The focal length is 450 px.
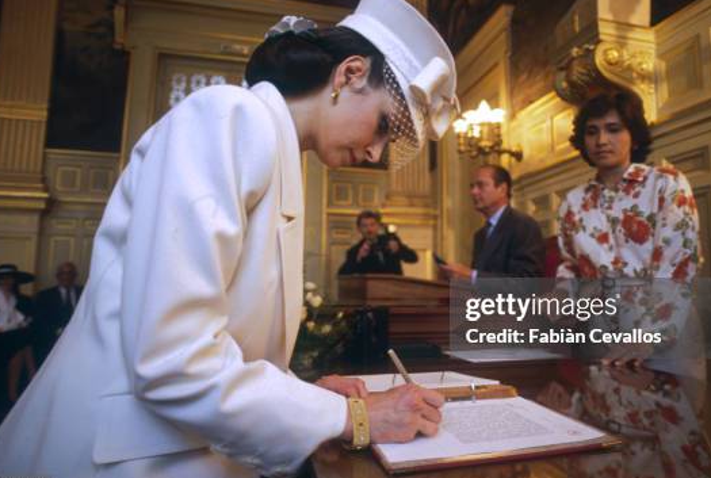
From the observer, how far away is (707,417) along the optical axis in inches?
30.4

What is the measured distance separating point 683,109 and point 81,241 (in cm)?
719

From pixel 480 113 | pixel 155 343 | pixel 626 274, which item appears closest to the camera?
pixel 155 343

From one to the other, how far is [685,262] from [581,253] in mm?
394

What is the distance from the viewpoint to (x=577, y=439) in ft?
2.15

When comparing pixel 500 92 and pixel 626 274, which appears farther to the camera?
pixel 500 92

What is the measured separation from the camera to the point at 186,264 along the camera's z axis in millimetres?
608

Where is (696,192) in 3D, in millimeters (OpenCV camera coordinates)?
(2064, -279, 2601)

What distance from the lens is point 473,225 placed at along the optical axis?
5924 mm

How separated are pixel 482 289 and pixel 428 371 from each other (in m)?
1.39

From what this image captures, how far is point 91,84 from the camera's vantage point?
22.8 ft

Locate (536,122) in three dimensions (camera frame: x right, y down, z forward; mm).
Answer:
(1768, -1135, 4233)

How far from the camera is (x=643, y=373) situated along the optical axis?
3.88ft

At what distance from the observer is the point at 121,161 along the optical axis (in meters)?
6.85

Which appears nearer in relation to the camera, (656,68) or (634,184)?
(634,184)

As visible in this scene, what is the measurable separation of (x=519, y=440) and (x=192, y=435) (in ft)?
1.59

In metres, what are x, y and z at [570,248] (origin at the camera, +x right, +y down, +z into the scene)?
(0.99, 0.04, 2.02)

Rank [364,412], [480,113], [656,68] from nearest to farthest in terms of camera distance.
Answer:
1. [364,412]
2. [656,68]
3. [480,113]

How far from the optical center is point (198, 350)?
0.60 metres

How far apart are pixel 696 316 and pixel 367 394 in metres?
1.47

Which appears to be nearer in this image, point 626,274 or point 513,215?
point 626,274

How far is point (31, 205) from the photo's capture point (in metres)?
6.22

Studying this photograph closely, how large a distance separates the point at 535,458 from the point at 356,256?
4206 mm
